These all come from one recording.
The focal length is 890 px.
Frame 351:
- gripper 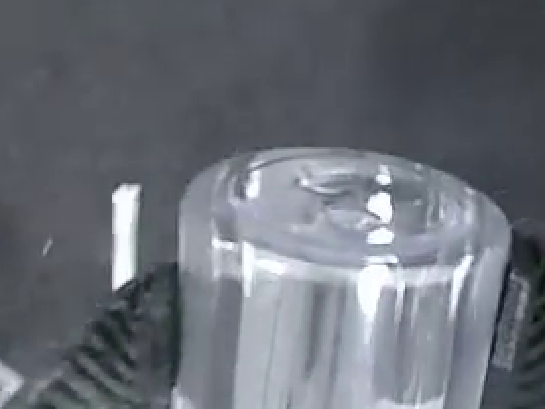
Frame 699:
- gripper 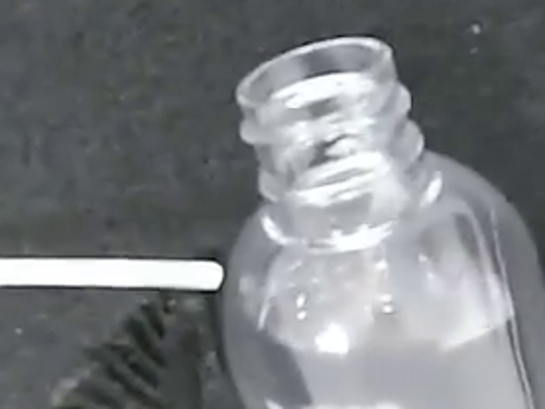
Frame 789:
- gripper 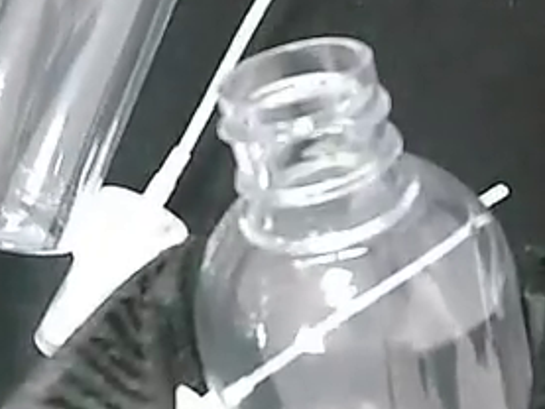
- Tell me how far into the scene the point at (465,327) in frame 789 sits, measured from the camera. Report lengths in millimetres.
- 116 millimetres.
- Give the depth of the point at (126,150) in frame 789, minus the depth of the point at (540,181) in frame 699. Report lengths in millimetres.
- 104 millimetres.
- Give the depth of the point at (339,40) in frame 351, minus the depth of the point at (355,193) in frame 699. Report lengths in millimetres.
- 45 millimetres.
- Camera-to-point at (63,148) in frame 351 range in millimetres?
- 178 millimetres.
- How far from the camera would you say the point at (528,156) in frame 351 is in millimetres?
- 156 millimetres.
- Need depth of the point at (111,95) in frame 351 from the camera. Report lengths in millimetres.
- 173 millimetres.
